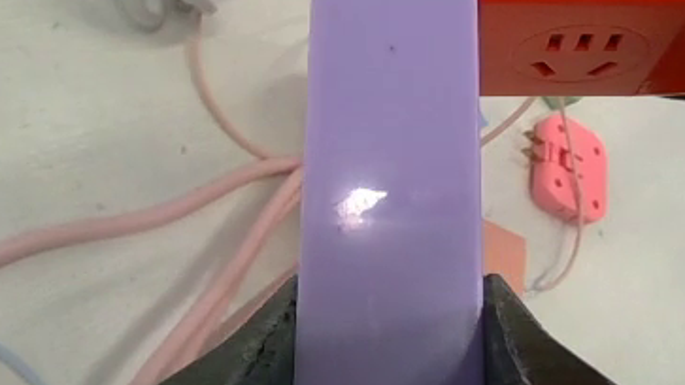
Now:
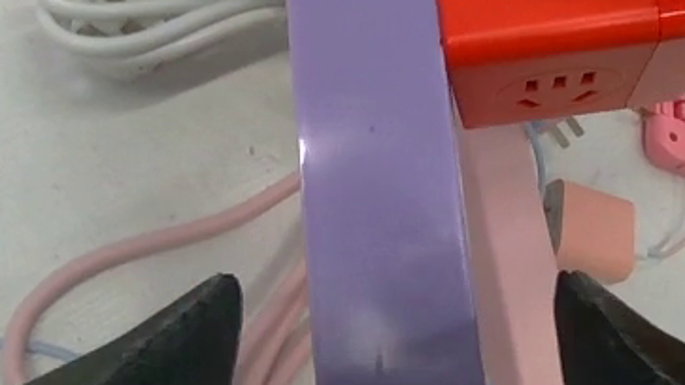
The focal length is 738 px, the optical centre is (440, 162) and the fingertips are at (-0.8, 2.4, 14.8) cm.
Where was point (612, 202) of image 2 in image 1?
[506, 236]
